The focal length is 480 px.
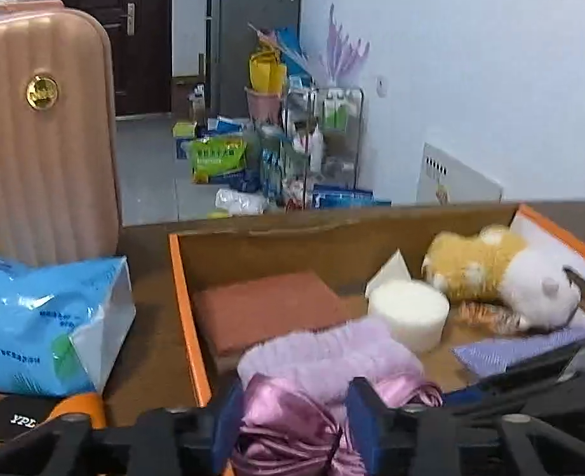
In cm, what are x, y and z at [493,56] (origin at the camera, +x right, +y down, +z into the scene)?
(54.5, -50.3, 114.9)

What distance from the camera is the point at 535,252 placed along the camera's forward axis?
0.361 metres

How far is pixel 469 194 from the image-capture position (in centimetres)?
130.2

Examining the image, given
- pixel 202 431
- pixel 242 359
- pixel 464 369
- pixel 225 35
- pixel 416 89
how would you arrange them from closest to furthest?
pixel 202 431, pixel 242 359, pixel 464 369, pixel 416 89, pixel 225 35

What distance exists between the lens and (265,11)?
2.646 meters

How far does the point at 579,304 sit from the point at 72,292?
15.18 inches

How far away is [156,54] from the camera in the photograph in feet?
13.610

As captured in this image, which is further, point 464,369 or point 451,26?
point 451,26

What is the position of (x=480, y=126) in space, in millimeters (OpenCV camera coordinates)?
(530, -321, 1248)

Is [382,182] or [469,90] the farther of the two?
[382,182]

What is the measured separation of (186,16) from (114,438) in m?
4.618

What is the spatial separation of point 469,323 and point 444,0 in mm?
1314

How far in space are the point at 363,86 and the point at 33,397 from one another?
1917mm

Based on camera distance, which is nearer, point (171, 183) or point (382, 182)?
point (382, 182)

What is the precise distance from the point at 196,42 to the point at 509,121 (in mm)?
3742

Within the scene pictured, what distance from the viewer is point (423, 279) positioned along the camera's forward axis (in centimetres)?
40.5

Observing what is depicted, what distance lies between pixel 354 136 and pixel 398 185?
397mm

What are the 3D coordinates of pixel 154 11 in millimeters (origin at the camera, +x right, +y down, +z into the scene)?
(-1289, -2135, 3963)

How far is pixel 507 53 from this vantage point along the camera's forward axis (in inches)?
42.89

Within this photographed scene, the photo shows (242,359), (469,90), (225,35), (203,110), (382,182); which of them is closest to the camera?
(242,359)

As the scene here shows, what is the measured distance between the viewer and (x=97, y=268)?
316 mm

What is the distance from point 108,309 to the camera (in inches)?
11.50

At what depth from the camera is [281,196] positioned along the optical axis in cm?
235.7
